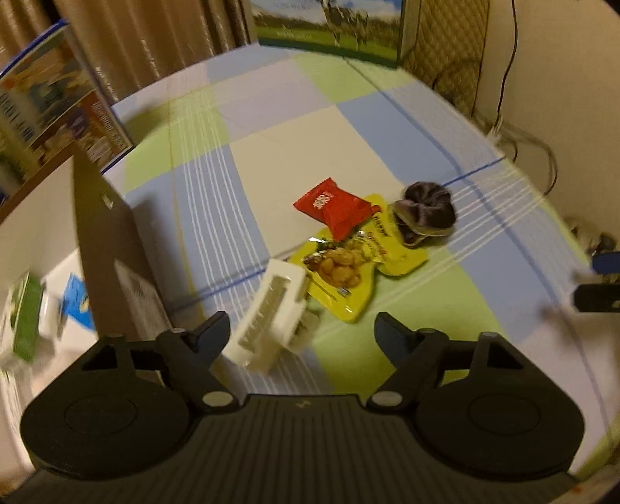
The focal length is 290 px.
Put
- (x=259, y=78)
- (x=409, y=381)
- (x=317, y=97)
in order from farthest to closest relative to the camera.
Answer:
1. (x=259, y=78)
2. (x=317, y=97)
3. (x=409, y=381)

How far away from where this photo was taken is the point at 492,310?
0.20 meters

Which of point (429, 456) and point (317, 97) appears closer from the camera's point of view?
point (429, 456)

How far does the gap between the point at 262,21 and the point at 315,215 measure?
416 mm

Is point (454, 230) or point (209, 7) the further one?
point (209, 7)

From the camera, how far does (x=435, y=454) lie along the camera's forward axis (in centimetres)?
4.1

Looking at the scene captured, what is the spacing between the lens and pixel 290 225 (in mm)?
264

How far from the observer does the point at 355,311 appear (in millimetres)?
201

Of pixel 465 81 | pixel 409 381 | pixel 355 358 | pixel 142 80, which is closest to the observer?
pixel 409 381

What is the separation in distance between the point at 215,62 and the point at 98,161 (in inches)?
11.39

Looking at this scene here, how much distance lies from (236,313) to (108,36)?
142.1cm

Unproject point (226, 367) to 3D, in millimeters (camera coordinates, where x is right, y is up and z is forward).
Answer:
(-60, -96, 208)

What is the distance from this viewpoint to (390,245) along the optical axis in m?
0.24

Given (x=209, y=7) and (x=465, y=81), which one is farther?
(x=209, y=7)

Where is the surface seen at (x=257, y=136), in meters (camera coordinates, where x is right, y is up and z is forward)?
(-0.054, 0.130, 0.326)

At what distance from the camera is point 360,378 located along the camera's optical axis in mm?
196

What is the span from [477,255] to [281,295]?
0.589ft

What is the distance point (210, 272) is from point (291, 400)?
204 mm

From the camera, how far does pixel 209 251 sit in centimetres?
25.8

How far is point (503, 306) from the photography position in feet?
0.67

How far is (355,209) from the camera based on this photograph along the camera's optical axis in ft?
0.78

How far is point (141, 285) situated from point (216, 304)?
0.215ft

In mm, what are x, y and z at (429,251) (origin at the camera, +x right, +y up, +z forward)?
(112, -6, 239)
